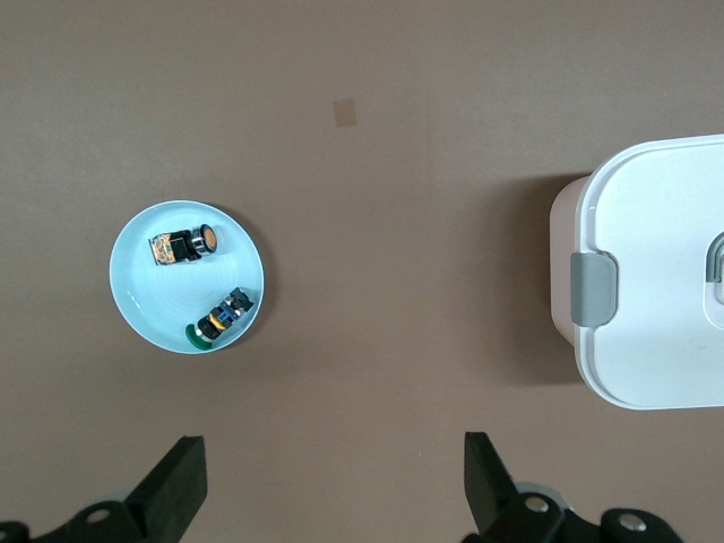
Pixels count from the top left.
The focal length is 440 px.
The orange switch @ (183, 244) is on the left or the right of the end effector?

Left

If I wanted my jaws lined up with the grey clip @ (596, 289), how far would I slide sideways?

207 millimeters right

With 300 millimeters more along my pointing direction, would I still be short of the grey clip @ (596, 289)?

No

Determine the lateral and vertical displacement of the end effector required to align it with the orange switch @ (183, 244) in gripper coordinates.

197 millimeters left, then 68 millimeters up

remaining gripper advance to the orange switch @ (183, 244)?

Around 340 millimeters

